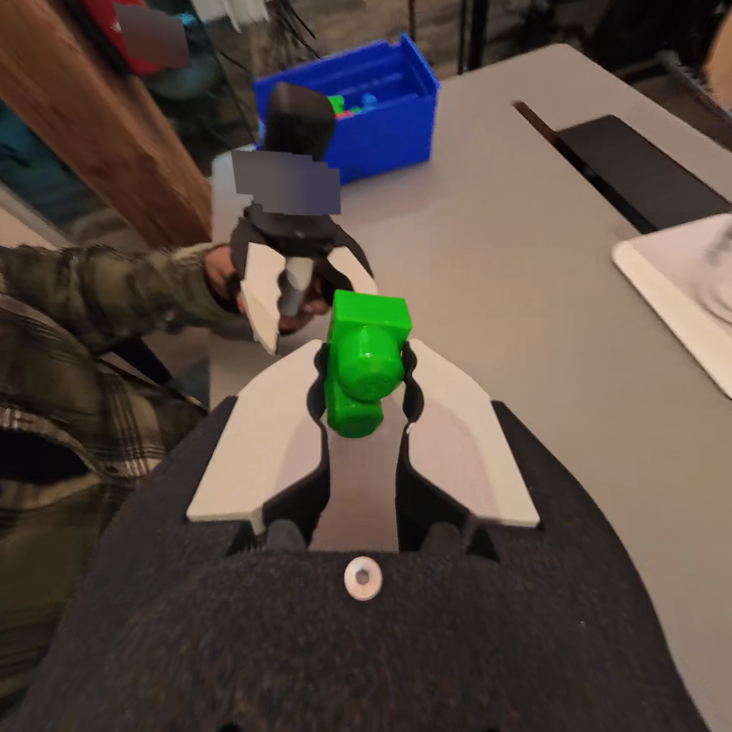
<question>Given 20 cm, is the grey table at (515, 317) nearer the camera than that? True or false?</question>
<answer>false</answer>
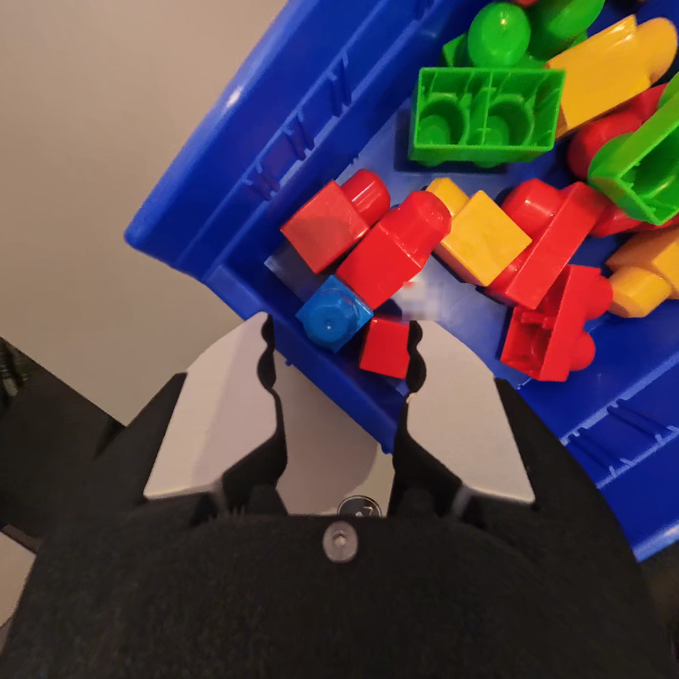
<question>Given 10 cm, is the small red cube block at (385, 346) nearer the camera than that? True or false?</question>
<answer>false</answer>
